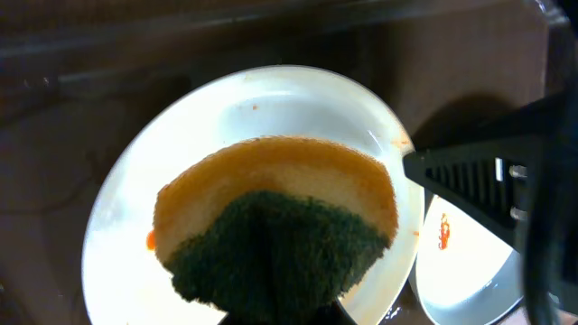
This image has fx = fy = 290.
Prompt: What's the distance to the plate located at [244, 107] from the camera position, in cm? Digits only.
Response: 15.0

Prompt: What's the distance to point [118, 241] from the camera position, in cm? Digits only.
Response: 13.9

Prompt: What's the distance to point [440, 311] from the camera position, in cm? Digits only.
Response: 24.2

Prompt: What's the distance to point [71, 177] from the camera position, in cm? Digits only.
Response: 13.2

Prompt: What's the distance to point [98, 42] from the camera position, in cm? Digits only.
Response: 12.5

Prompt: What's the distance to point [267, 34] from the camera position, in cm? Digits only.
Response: 15.0

